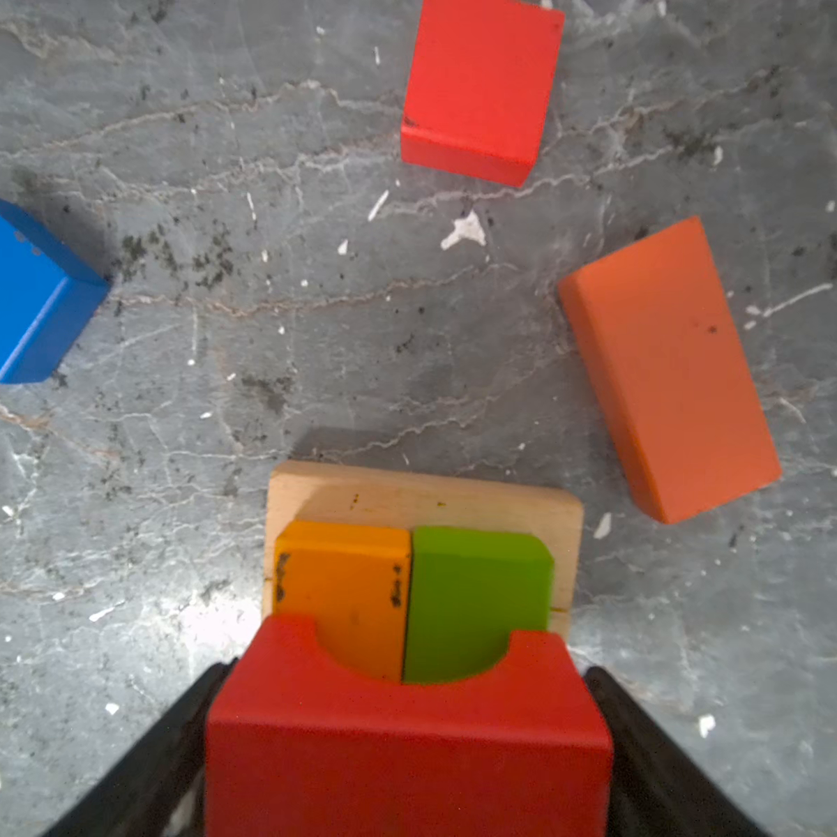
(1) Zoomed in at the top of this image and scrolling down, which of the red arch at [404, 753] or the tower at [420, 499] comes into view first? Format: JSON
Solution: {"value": "the tower"}
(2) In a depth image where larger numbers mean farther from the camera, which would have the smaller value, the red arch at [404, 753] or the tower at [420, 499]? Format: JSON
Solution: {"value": "the red arch"}
